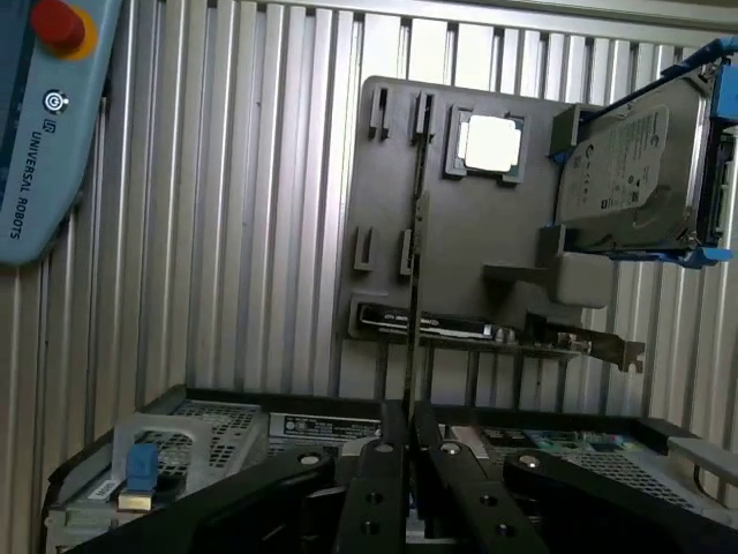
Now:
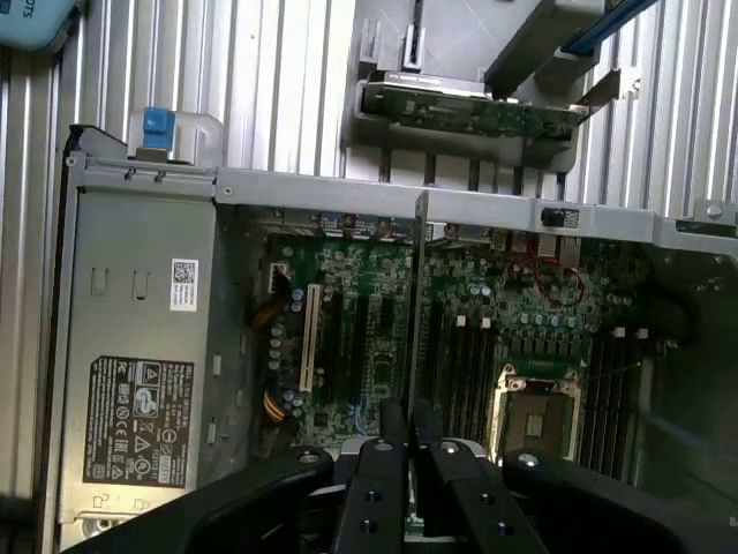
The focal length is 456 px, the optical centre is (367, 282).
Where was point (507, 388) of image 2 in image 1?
out of view
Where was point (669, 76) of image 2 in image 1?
hidden
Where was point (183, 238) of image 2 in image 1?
out of view
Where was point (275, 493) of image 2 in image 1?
on the gripper
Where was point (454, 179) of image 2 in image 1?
[453, 370]
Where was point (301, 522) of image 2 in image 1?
on the gripper
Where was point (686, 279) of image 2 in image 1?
hidden
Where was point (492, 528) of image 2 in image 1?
on the gripper
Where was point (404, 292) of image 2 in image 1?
hidden
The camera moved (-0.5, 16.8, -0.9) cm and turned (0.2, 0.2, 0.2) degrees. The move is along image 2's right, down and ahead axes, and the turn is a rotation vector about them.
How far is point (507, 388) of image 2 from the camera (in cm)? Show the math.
Same point in image 1: out of view, so can't triangulate
Estimated depth ≈ 38.4 cm
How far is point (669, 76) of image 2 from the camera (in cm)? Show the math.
Same point in image 1: hidden, so can't triangulate
Estimated depth ≈ 41.5 cm
